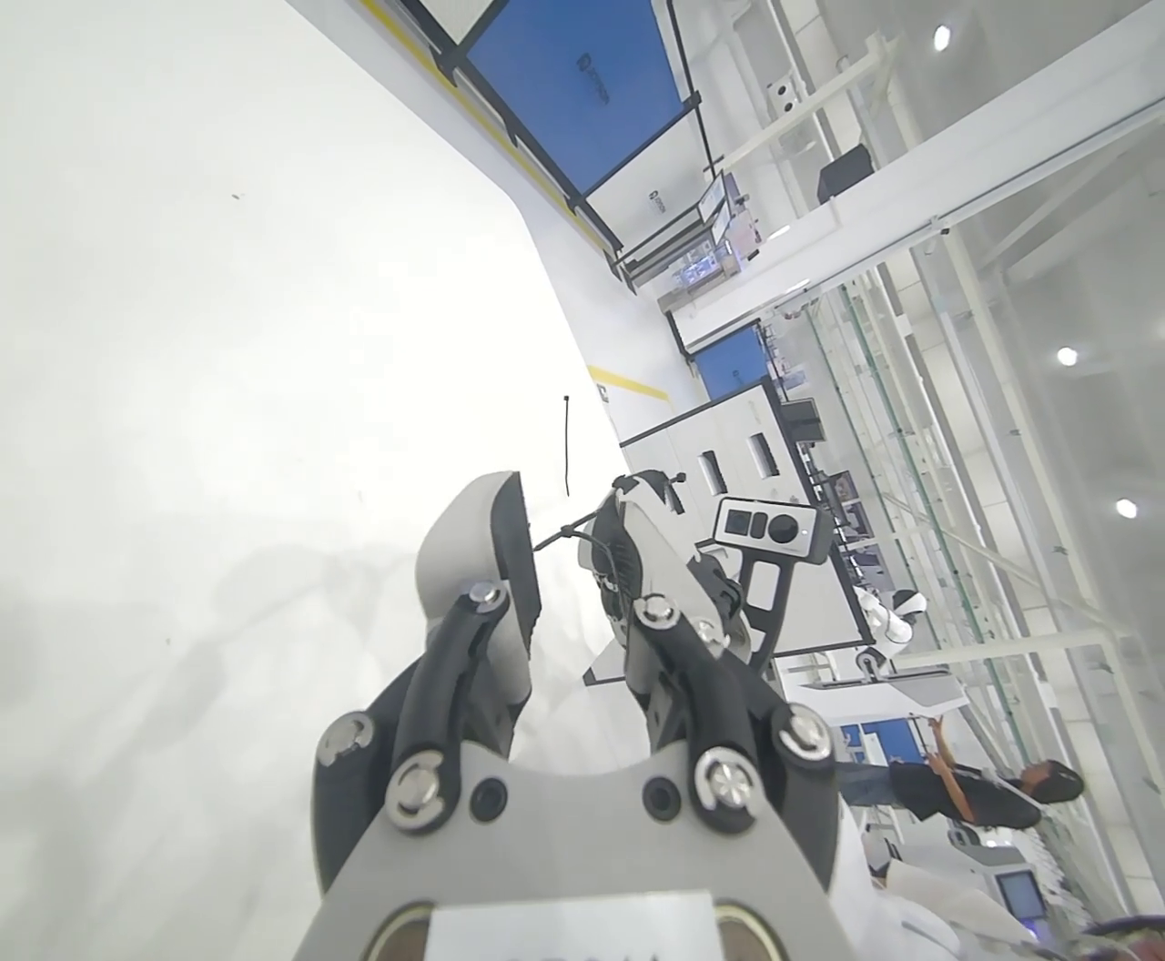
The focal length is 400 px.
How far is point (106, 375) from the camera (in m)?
0.150
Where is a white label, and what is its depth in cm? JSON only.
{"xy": [673, 925], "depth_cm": 4.7}
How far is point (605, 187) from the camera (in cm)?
242.3
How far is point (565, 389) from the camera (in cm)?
48.3
